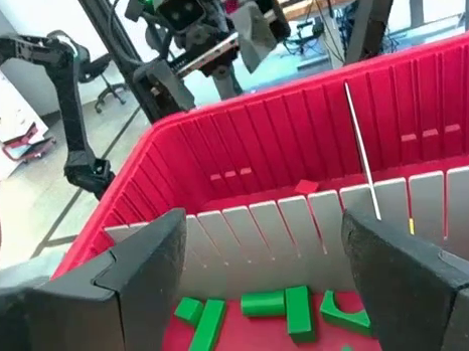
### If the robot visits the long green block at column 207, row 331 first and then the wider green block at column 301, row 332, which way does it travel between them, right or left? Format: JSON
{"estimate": "right"}

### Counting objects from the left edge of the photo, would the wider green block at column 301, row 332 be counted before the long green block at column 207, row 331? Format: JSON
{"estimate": "no"}

